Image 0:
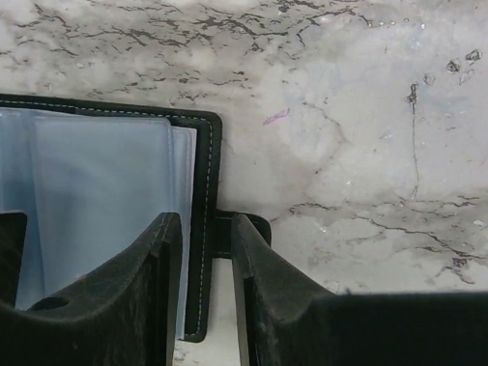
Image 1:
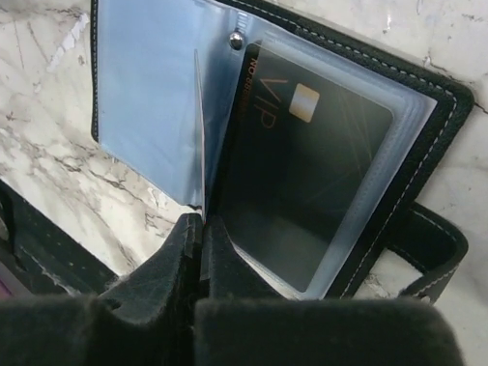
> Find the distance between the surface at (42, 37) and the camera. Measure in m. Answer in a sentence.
It's about 0.230 meters away.
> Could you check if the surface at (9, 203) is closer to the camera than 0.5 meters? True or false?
true
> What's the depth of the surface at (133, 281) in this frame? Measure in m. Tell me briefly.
Looks like 0.085 meters.
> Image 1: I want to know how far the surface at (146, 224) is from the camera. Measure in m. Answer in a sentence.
The surface at (146, 224) sits about 0.242 meters away.
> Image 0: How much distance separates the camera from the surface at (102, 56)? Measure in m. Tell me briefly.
0.156 meters or so.
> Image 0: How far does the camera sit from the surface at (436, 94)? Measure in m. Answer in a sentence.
The camera is 0.155 meters from the surface at (436, 94).
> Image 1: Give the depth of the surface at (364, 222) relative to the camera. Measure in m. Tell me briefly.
About 0.142 meters from the camera.
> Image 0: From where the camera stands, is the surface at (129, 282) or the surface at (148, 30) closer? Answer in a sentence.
That would be the surface at (129, 282).
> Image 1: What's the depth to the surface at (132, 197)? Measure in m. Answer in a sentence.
The camera is 0.239 meters from the surface at (132, 197).
